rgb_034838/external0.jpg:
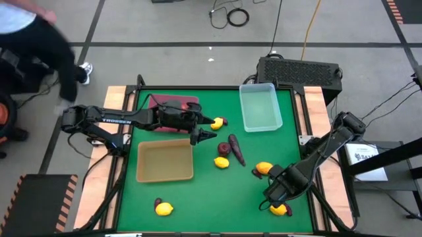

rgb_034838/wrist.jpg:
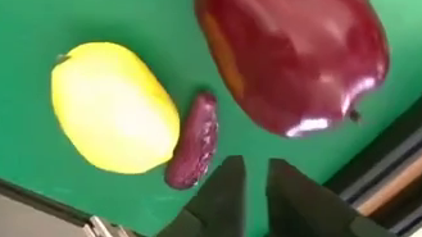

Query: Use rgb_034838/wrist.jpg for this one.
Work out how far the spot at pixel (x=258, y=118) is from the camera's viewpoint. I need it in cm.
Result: I'd say 16.9 cm.
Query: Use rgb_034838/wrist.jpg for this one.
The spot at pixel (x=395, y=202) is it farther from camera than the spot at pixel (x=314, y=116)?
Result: Yes.
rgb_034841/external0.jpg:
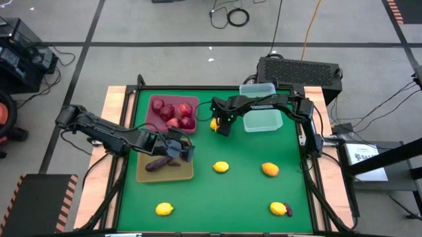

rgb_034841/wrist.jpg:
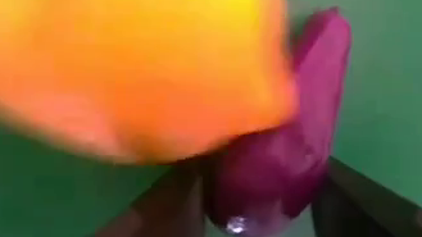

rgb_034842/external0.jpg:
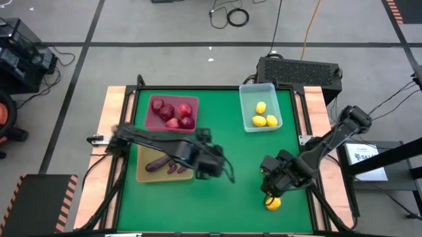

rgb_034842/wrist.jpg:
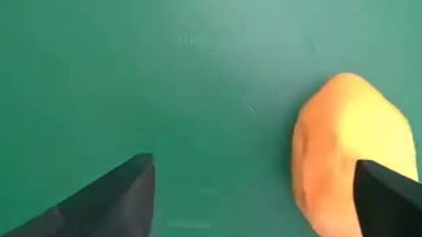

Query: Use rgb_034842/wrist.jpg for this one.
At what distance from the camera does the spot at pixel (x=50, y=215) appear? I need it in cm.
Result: Looks like 7.2 cm.
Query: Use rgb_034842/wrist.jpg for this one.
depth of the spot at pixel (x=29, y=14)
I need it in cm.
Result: Somewhere near 22.0 cm.
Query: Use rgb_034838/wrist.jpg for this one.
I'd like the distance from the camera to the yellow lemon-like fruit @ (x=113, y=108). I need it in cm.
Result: I'd say 18.1 cm.
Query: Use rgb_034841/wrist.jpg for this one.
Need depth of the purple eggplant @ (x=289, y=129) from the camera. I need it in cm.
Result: That's 8.9 cm.
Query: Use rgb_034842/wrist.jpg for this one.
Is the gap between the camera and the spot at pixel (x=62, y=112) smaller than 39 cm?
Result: Yes.
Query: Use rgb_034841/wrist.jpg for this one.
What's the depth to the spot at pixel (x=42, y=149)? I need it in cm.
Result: Depth: 10.6 cm.
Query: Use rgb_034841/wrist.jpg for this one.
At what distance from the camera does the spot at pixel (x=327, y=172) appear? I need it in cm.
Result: Its depth is about 9.5 cm.
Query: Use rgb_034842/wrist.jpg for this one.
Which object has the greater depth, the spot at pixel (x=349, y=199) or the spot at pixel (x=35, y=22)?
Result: The spot at pixel (x=35, y=22) sits farther back.
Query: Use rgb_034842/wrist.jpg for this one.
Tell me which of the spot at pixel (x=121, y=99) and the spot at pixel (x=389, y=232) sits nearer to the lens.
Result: Looks like the spot at pixel (x=389, y=232).
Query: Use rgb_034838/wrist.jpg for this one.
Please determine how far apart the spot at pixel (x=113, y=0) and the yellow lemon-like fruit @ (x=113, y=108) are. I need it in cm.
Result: That's roughly 5.3 cm.
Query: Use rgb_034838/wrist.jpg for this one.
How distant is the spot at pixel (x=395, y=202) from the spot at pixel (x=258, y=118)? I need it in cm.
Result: It's about 15.8 cm.
